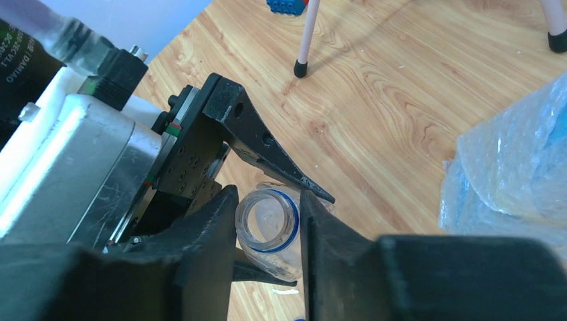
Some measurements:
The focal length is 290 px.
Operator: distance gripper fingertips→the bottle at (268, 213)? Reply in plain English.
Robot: 1.0 centimetres, roughly.
